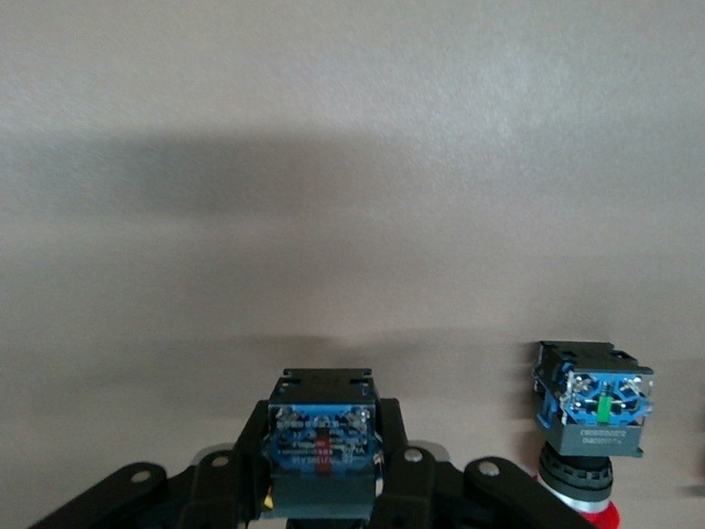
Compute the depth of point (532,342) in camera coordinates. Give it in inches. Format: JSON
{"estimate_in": 7}
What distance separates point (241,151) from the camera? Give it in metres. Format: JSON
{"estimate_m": 0.16}
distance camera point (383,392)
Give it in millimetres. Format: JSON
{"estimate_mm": 193}
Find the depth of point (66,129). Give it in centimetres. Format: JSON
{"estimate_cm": 16}
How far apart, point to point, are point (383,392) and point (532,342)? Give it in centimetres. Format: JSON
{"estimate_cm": 7}
